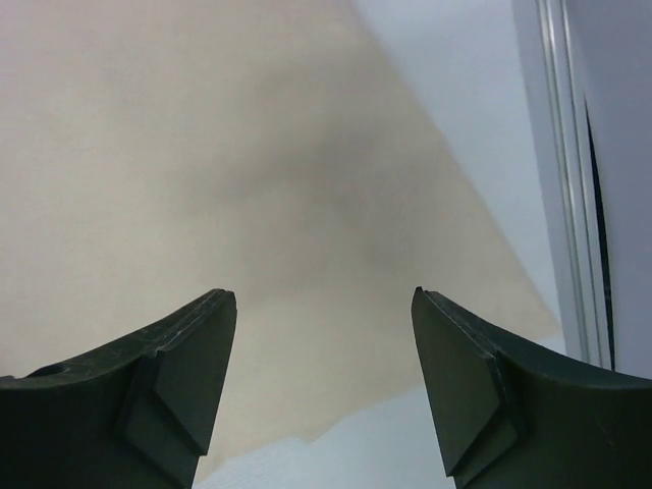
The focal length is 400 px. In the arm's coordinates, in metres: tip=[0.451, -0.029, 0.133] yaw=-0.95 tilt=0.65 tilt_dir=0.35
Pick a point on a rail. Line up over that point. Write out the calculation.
Rail: pixel (565, 153)
Going straight down, the gripper lands at: (281, 226)
Offset right in the picture ≈ 0.219 m
Offset up in the picture ≈ 0.047 m
Picture right, in the arm's axes = (cos(yaw), sin(yaw)) = (cos(-0.95), sin(-0.95)) = (0.582, -0.813)
Picture up, in the arm's axes = (-sin(yaw), cos(yaw)) = (0.813, 0.582)
Move = offset right × picture right + offset up × picture up = 0.219 × (0.582, -0.813) + 0.047 × (0.813, 0.582) = (0.166, -0.151) m
Goal = tip + move = (0.451, -0.029) + (0.166, -0.151) = (0.617, -0.180) m
Distance to move = √(0.166² + (-0.151)²) = 0.224 m
Lined up already (within 0.02 m)? 0.224 ≥ 0.02, so no
